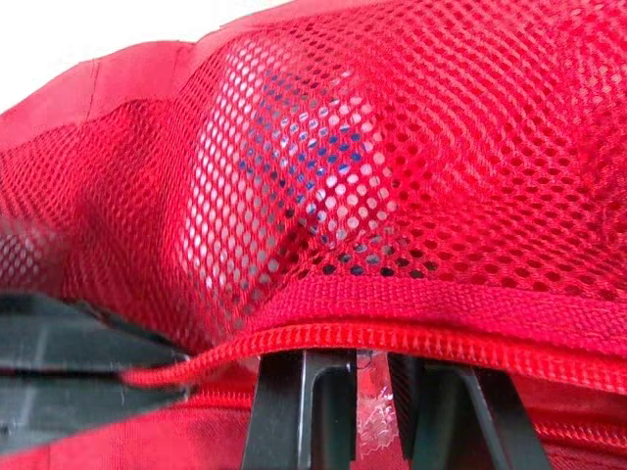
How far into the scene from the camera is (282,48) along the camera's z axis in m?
0.124

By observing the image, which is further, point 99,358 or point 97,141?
point 97,141

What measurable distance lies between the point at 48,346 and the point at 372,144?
0.285 ft

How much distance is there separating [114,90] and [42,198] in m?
0.056

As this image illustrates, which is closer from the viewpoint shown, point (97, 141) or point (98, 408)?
point (98, 408)

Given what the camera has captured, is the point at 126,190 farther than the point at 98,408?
Yes

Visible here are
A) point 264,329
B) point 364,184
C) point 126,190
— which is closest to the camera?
point 264,329

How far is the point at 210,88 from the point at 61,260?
86 mm

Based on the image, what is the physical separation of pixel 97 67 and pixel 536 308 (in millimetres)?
203

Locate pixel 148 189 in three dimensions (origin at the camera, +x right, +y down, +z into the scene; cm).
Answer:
(-6.1, -1.7, 13.7)

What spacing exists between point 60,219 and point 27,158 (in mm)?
39

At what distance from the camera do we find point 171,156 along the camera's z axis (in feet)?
0.452

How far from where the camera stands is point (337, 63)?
0.111m

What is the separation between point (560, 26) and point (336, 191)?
77mm

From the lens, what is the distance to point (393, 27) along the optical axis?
11.0 cm

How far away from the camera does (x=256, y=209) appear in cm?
10.8

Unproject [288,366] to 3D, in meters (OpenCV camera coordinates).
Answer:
(-0.004, 0.021, 0.060)

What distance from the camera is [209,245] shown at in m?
0.113

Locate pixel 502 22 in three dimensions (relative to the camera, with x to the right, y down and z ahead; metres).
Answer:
(0.050, -0.057, 0.100)

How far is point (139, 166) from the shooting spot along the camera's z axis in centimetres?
14.4

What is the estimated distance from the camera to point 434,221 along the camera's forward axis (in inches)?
3.23

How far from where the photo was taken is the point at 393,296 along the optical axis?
0.204 feet

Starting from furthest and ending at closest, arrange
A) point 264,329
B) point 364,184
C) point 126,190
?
1. point 126,190
2. point 364,184
3. point 264,329
